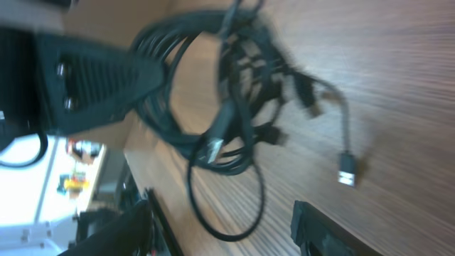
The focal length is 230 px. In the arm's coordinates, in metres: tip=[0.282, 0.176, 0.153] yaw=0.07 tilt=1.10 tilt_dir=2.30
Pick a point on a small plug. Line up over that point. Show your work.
Small plug: pixel (348, 166)
Spot straight below the gripper: (376, 212)
Offset right in the picture ≈ -0.014 m
Offset up in the picture ≈ 0.042 m
Picture right, in the arm's axes = (cos(yaw), sin(yaw)) = (cos(0.07), sin(0.07)) = (0.998, 0.070)
Picture up, in the arm's axes = (-sin(yaw), cos(yaw)) = (-0.070, 0.998)
Move = offset right · picture right + offset up · picture up = -0.014 · (0.998, 0.070) + 0.042 · (-0.070, 0.998) = (-0.017, 0.041) m
Target = tip + move = (0.282, 0.176) + (-0.017, 0.041) = (0.265, 0.217) m
Length of the move = √((-0.017)² + 0.041²) = 0.044 m
Lined up already (within 0.02 m)? 0.044 ≥ 0.02, so no
